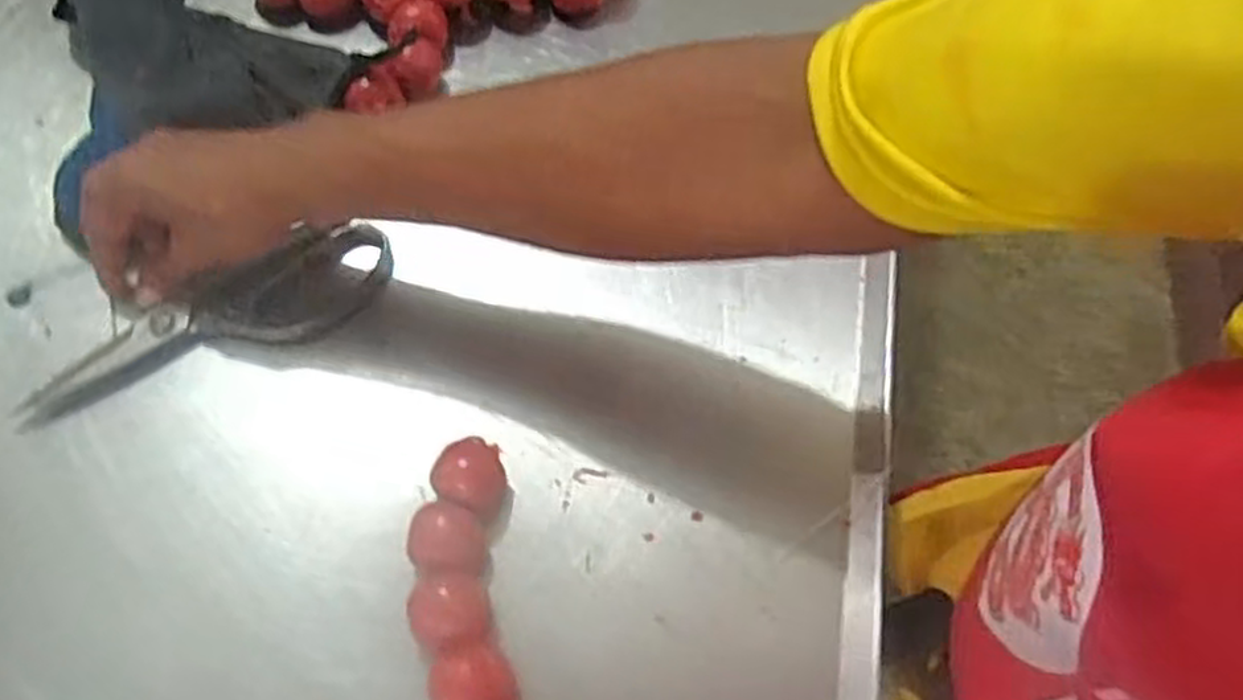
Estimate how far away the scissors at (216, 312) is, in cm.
50.1
